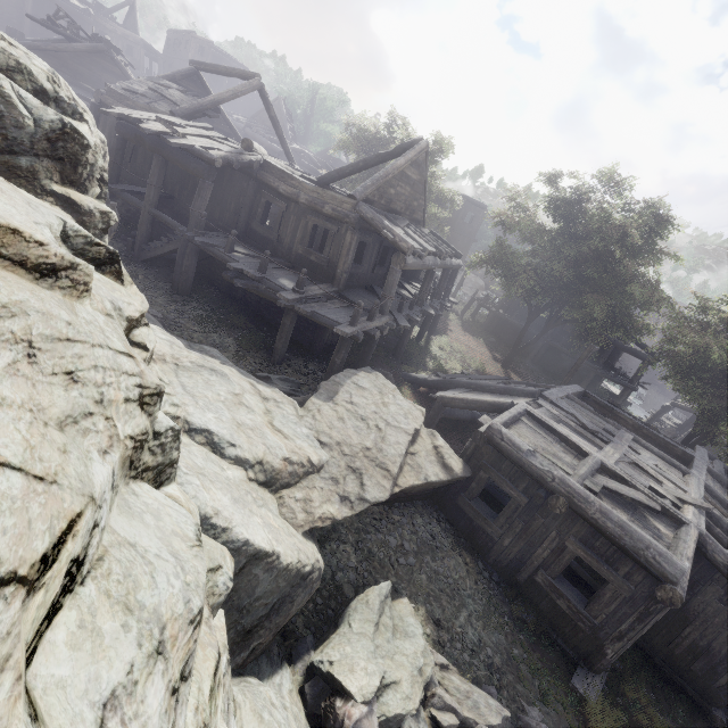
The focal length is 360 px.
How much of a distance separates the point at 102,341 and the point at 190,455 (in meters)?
3.05

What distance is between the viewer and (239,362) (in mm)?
11672

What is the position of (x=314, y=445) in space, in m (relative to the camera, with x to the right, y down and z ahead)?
(-0.99, 1.63, 7.30)

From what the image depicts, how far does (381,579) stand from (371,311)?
24.7 feet

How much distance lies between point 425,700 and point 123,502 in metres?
5.87

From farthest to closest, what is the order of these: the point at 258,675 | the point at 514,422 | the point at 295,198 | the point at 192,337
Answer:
the point at 295,198 → the point at 192,337 → the point at 514,422 → the point at 258,675

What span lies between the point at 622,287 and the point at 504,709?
20.8 m

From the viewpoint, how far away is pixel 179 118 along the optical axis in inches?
585

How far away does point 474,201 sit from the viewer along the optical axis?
3300 centimetres

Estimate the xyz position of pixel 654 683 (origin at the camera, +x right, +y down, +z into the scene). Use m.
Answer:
(6.61, 7.26, 8.28)

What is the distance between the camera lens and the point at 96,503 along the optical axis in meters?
1.69

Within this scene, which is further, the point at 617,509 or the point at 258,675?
the point at 617,509

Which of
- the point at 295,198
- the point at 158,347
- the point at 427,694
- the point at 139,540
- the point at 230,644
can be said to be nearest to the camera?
the point at 139,540

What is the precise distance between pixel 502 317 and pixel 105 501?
106 feet

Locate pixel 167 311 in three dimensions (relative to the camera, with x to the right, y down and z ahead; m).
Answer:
(-6.61, -1.78, 12.27)

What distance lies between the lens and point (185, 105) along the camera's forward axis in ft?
50.5

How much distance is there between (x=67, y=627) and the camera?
1.39 meters

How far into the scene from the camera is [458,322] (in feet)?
102

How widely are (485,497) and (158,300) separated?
12672mm

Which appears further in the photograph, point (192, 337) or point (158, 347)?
point (192, 337)

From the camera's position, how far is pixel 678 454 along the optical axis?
44.9 feet

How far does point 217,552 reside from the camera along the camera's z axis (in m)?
3.57
